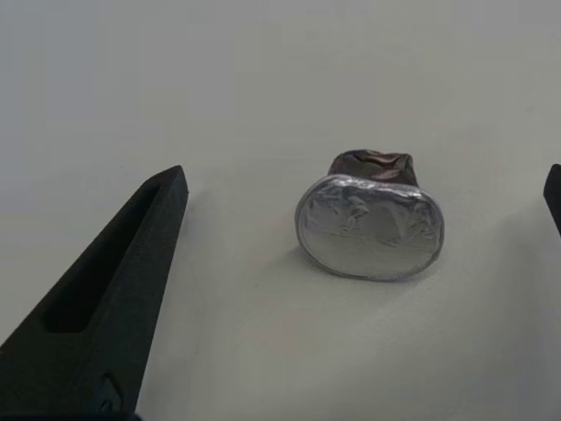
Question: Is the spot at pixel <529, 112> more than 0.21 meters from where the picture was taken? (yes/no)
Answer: No.

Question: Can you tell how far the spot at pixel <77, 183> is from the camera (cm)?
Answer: About 14.7 centimeters.

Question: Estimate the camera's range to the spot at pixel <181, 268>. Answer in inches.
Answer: About 5.3 inches.

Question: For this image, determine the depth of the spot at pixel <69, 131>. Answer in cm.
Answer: About 15.4 centimeters.

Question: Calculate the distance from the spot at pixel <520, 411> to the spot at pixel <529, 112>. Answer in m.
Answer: About 0.091 meters.

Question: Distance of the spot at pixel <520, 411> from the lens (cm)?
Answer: About 11.3 centimeters.

